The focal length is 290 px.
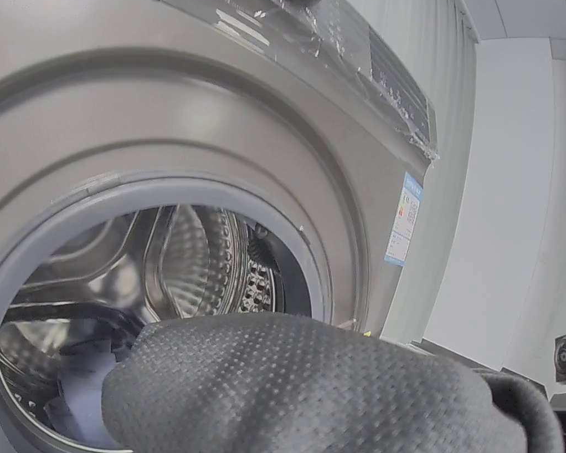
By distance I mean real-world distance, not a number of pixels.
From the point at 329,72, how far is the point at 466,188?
2.541 meters

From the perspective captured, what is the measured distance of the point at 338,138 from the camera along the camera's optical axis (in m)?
0.258

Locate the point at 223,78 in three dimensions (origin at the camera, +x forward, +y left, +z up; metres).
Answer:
(0.184, 0.037, 0.100)

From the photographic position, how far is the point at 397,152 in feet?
1.076

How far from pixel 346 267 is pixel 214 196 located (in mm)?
175

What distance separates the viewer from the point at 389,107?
11.52 inches

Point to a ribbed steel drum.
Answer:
(194, 263)

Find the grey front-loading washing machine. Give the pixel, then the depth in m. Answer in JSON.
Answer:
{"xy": [72, 80], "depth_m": 0.126}

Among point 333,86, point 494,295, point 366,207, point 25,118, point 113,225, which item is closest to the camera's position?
point 25,118

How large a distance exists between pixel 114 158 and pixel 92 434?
1.086 ft

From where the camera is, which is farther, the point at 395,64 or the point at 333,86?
the point at 395,64

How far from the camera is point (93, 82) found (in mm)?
134

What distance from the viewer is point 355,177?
0.285m

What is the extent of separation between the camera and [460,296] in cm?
212.8

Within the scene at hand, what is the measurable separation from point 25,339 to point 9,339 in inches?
1.02

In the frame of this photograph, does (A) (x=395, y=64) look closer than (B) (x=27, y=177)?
No

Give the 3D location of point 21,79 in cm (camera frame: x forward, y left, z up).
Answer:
(10.5, 12.5, 8.3)

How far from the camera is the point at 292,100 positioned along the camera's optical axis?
0.716 ft

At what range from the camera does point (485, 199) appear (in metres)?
2.166
